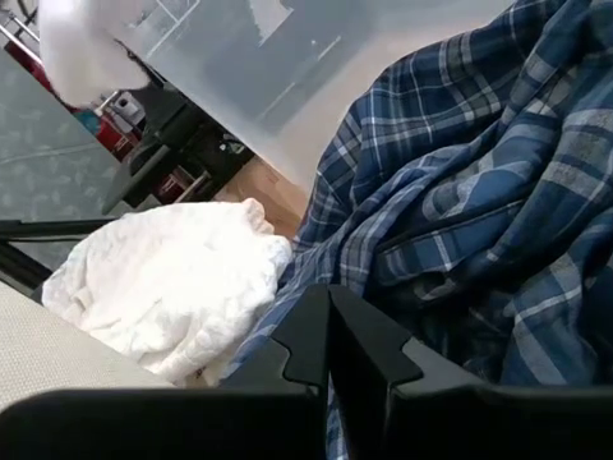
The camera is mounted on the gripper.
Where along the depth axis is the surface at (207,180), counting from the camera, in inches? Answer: 30.0in, roughly.
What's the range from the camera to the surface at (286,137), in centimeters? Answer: About 37.9cm.
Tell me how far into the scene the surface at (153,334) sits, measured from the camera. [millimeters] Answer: It's roughly 318mm from the lens.
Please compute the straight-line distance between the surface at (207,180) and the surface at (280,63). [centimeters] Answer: Roughly 44.7cm.
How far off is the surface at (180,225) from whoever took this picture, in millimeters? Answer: 459mm, roughly.
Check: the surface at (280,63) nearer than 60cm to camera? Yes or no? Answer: yes
